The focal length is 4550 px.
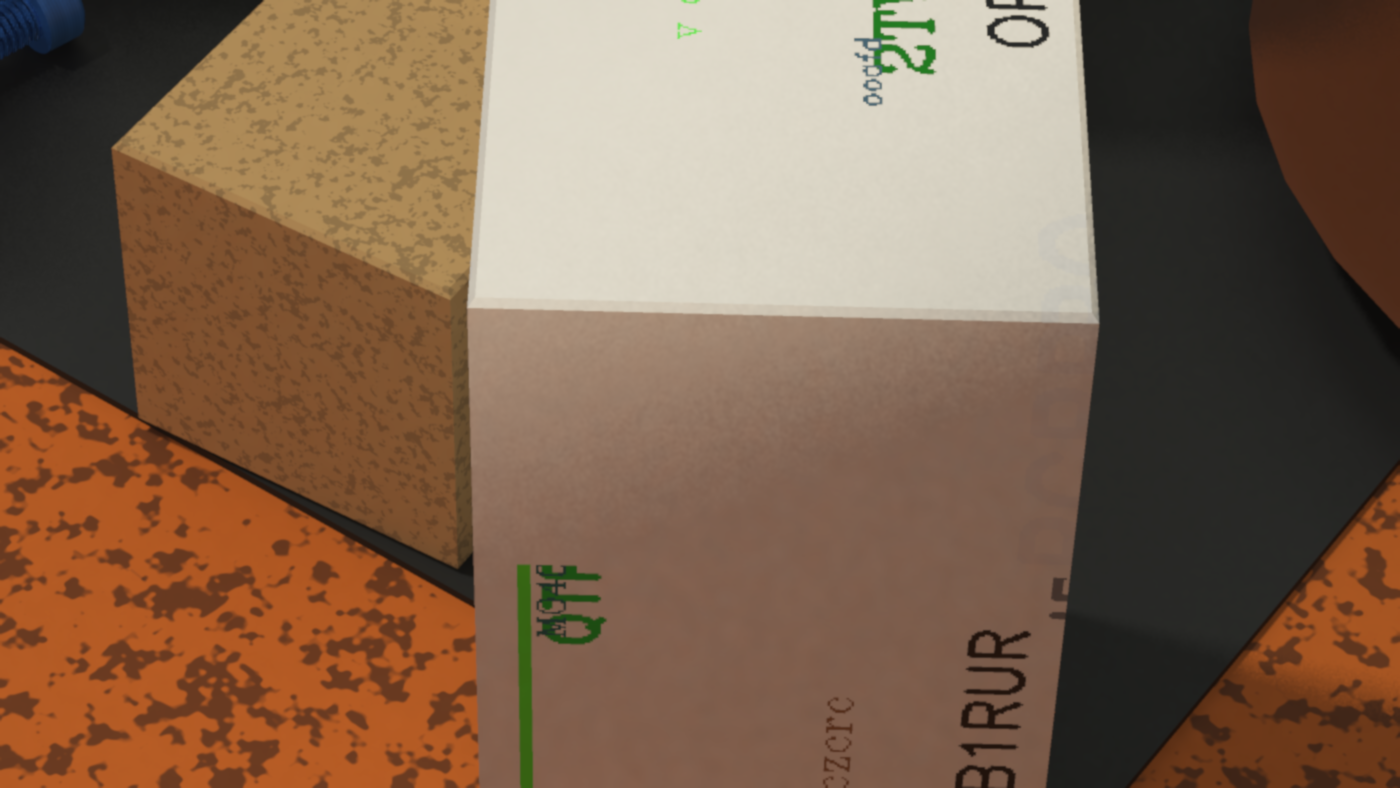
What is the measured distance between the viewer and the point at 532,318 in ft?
1.570

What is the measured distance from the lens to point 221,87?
60.6 centimetres

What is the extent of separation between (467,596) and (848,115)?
138 mm

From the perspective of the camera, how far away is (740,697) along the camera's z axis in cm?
52.2

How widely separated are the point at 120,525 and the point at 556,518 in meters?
0.139

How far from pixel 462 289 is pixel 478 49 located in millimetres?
45

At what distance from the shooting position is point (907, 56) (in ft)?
1.658

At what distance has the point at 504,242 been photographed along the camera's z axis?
48.3 centimetres

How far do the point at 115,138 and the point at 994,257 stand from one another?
22.8 centimetres

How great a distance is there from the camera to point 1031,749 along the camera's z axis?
52.8 centimetres

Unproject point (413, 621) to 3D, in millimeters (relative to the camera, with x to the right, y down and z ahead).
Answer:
(-39, 31, 613)

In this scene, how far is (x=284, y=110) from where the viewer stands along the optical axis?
1.979 feet

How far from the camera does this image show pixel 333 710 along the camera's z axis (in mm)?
602

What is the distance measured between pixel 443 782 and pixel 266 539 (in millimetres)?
50

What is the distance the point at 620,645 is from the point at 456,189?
9.8 centimetres

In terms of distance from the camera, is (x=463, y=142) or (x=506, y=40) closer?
(x=506, y=40)

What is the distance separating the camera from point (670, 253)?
48.3 cm

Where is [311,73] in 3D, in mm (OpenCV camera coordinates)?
(-52, -43, 608)

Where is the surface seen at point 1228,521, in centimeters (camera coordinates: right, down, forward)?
(7.3, 1.8, 62.7)

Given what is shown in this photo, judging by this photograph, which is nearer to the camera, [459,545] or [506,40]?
[506,40]

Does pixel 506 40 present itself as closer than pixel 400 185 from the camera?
Yes
